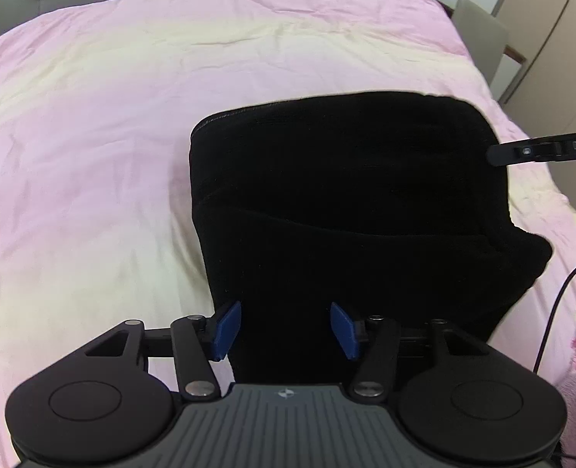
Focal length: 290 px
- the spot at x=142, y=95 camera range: 326 millimeters.
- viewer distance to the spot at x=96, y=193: 243 millimeters.
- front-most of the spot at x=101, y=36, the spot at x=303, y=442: The spot at x=303, y=442.
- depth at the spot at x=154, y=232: 235 millimeters.
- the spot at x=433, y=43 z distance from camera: 647 millimeters.
